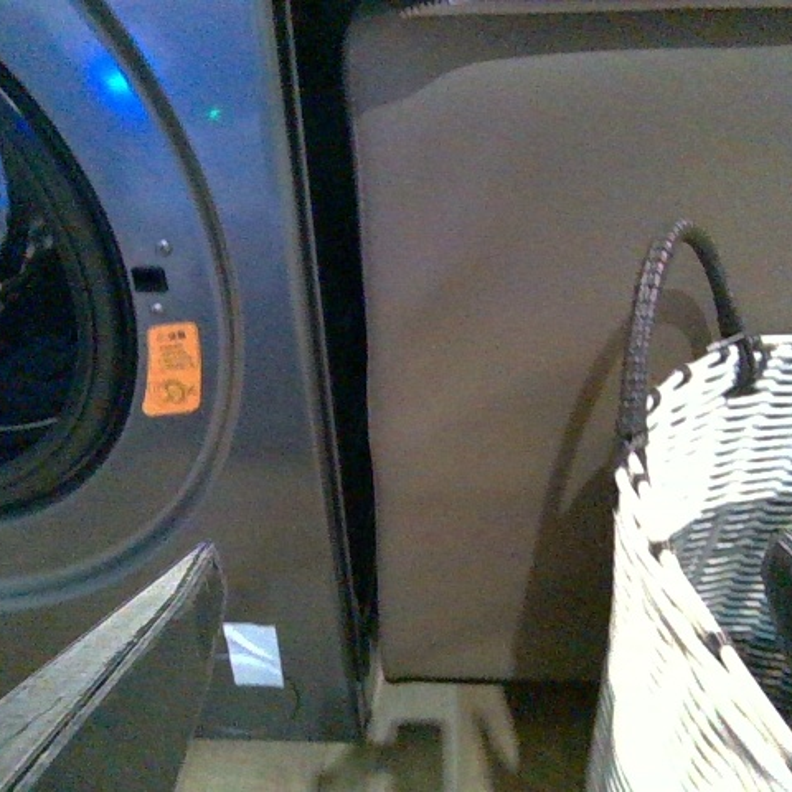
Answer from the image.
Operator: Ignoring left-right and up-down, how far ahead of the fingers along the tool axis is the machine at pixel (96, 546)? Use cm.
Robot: 24.2
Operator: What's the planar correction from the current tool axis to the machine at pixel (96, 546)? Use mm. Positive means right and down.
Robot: [-221, 222]
